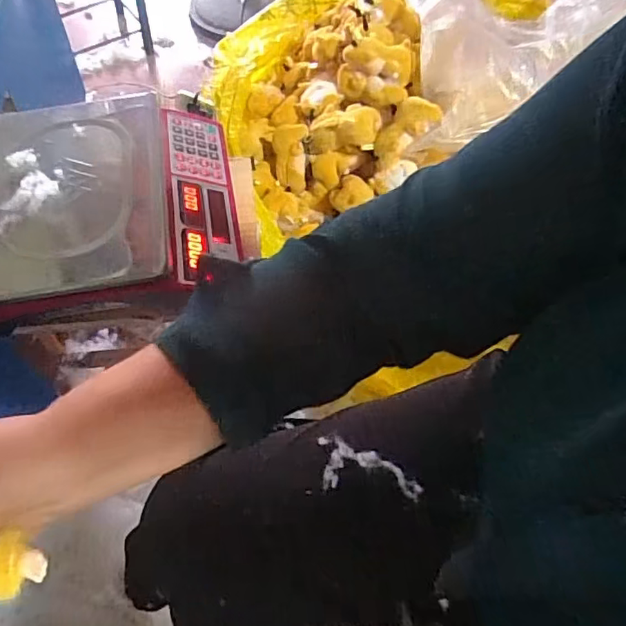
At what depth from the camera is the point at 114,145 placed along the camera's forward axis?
60.6 cm

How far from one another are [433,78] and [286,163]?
1.135 ft

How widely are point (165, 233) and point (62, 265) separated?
4.79 inches

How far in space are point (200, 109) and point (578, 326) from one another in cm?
130.1

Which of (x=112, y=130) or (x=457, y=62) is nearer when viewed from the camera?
(x=112, y=130)

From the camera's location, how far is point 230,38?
1.170m

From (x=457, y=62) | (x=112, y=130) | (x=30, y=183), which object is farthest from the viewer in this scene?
(x=457, y=62)

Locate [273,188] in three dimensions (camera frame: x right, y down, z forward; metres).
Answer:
(-0.093, -0.284, 1.119)

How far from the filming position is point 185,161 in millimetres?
645

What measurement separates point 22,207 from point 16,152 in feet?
0.294

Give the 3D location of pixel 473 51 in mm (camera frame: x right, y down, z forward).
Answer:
(325, -554, 1075)

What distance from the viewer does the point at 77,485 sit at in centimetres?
24.1

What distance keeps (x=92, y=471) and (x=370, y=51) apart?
104.2cm

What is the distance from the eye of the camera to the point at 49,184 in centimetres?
55.1

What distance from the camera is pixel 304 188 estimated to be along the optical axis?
116.6 cm

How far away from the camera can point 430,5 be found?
3.436ft

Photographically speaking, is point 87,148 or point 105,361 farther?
point 105,361

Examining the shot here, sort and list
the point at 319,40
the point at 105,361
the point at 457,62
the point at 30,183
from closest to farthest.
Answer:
the point at 30,183, the point at 105,361, the point at 457,62, the point at 319,40

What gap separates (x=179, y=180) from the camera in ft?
2.044

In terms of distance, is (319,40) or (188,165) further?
(319,40)

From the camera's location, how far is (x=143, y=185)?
59.6 cm

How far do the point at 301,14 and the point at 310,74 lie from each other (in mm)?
282

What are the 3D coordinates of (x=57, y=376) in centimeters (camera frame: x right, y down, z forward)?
(-36.9, 8.4, 72.9)
